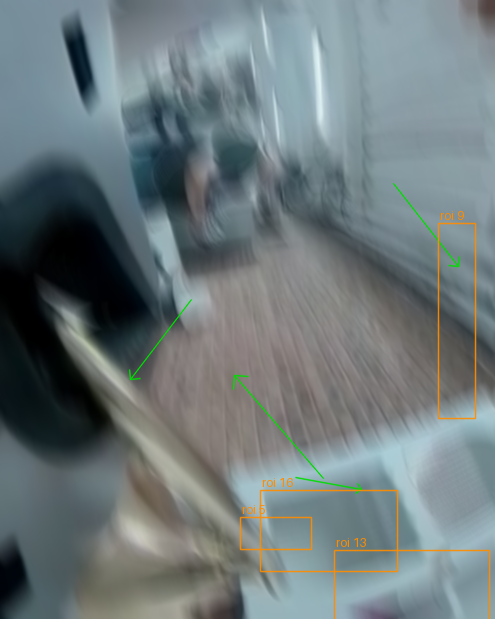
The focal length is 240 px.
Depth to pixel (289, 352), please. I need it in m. 1.22 meters.
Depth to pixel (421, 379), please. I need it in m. 0.88 meters.
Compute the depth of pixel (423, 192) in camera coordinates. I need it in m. 1.68 meters.
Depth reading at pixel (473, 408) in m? 0.41 meters.
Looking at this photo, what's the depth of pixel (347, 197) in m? 2.38 meters.
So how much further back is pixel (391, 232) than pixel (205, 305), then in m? 0.23 meters.
